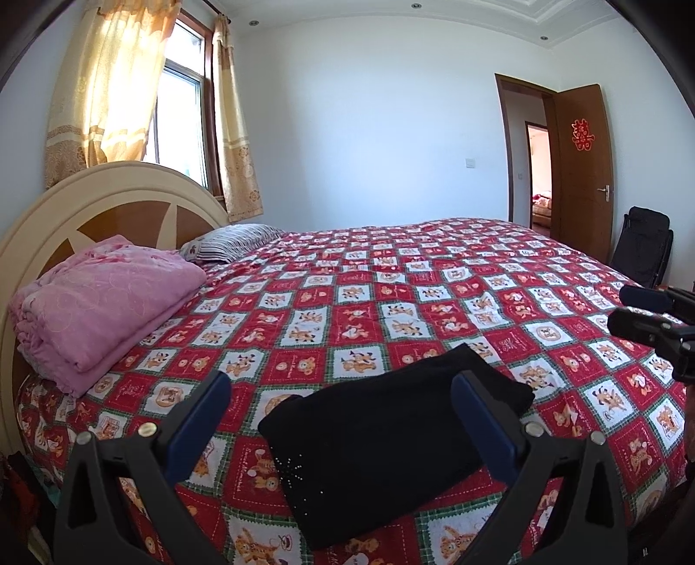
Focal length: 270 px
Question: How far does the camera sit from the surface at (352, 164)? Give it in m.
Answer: 2.16 m.

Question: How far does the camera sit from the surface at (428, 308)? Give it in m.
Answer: 0.55 m.

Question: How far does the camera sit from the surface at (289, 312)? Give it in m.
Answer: 0.59 m.

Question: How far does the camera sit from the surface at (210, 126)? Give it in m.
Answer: 1.46 m.

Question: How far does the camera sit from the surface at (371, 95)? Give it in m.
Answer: 1.88 m.

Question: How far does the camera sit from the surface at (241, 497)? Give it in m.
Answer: 0.20 m.

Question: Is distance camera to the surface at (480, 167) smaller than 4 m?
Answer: Yes.

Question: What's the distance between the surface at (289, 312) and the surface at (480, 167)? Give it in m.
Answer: 2.42 m.

